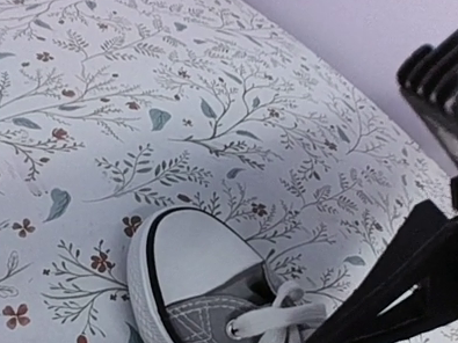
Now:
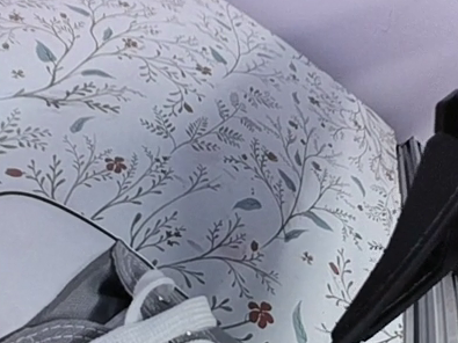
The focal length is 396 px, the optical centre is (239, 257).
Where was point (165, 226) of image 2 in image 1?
[291, 263]
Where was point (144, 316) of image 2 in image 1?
[283, 306]
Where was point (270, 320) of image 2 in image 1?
out of view
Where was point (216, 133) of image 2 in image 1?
[336, 200]
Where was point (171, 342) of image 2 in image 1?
[299, 325]
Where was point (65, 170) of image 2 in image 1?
[222, 205]
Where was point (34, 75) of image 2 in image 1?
[200, 127]
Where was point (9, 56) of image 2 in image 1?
[180, 106]
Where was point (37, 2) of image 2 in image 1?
[200, 64]
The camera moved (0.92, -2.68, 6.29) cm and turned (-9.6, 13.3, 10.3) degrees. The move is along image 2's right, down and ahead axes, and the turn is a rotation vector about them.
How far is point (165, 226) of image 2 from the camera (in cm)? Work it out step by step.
Match in image 1: (291, 263)
Lens distortion: small
Corrected for the turn = (291, 263) rotated by (9.6, -13.3, -10.3) degrees = (193, 195)
Shift in y = 195 - 226 = -31 px
Pixels from centre = 195 - 257 = -62 px
Depth = (focal length · move down - pixels from centre · move ahead) / shift = (396 · (-2.68) - (-62) · 6.29) / (-31) = (-1061.28 - (-389.98)) / (-31) = -671.3 / (-31) = 21.7 cm
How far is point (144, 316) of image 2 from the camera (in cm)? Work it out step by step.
Match in image 1: (283, 306)
Lens distortion: small
Corrected for the turn = (283, 306) rotated by (9.6, -13.3, -10.3) degrees = (193, 239)
Shift in y = 239 - 316 = -77 px
Pixels from centre = 239 - 257 = -18 px
Depth = (focal length · move down - pixels from centre · move ahead) / shift = (396 · (-2.68) - (-18) · 6.29) / (-77) = (-1061.28 - (-113.22)) / (-77) = -948.06 / (-77) = 12.3 cm
